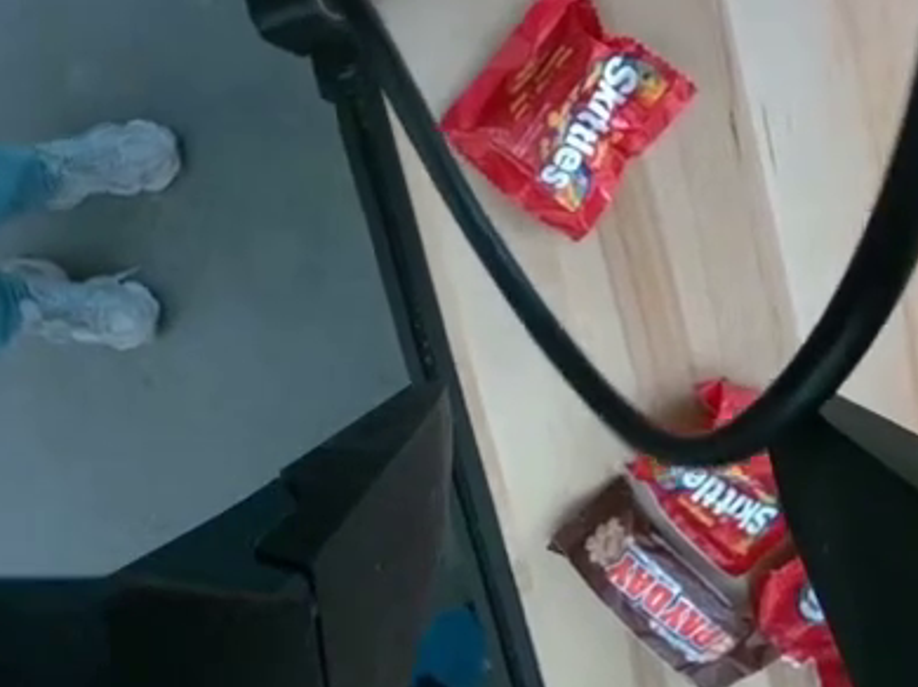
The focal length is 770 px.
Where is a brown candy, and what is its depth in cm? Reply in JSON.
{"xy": [695, 629], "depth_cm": 30.8}
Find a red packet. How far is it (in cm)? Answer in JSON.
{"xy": [575, 95], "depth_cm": 28.7}
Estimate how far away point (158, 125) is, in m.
1.153
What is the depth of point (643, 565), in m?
0.304
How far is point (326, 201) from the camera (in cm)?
116.1
